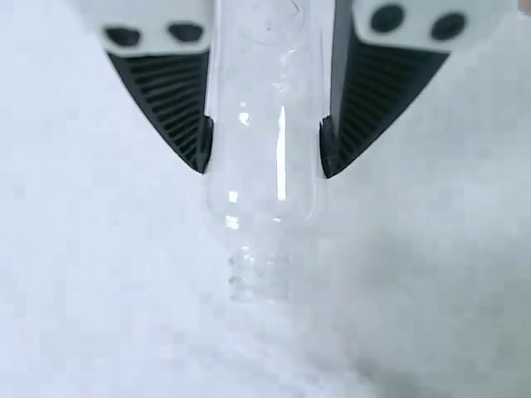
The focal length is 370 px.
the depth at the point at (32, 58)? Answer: 24.9 centimetres
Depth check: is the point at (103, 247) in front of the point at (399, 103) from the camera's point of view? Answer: No
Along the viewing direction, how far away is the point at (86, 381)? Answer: 18.2 centimetres
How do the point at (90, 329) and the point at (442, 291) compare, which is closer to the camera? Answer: The point at (442, 291)
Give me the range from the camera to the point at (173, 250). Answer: 18.8 centimetres
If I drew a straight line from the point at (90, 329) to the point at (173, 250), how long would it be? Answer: 5.8 centimetres
